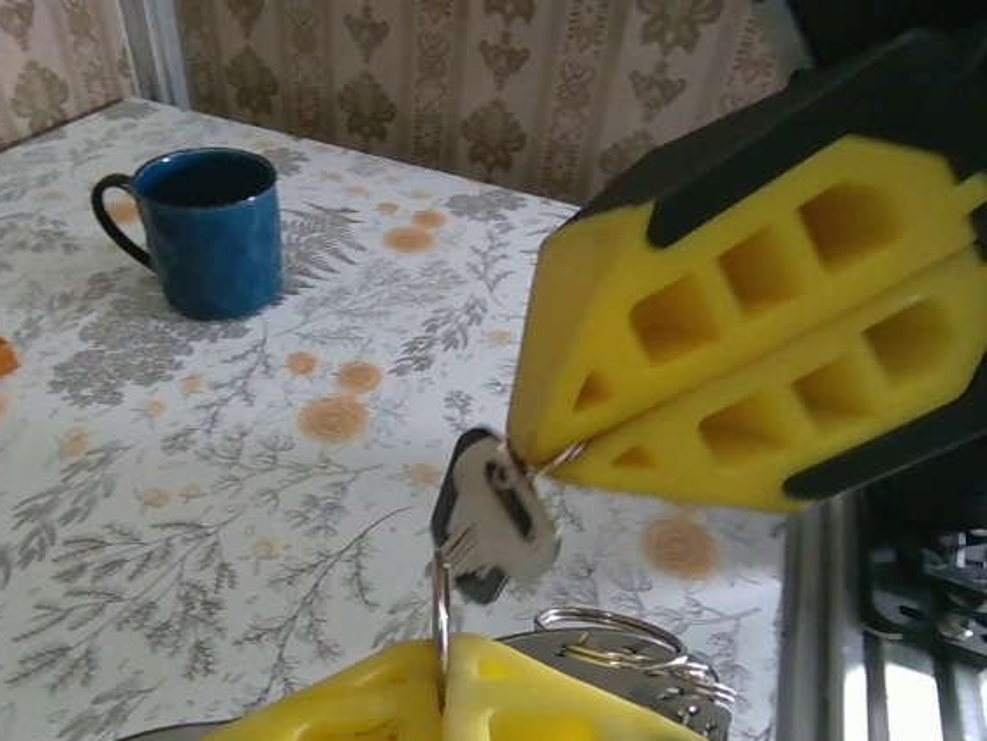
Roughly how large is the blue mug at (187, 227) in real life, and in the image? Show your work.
Physical size ≈ 11.1 cm
Edge pixels: (180, 151), (196, 318)
Size in the image = √((196 − 180)² + (318 − 151)²) = 168 px
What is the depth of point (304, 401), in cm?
41.2
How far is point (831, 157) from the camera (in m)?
0.082
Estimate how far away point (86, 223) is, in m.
0.545
